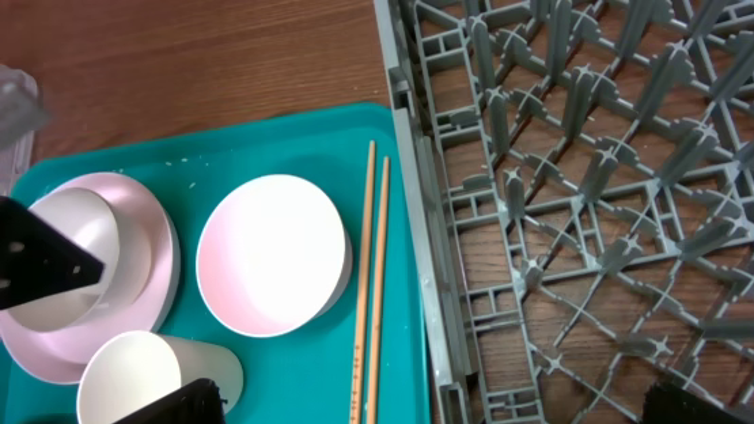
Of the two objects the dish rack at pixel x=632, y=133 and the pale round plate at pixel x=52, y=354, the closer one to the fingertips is the dish rack.
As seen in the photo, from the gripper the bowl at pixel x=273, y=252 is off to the left.
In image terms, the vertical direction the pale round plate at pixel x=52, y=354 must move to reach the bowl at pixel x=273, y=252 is up.
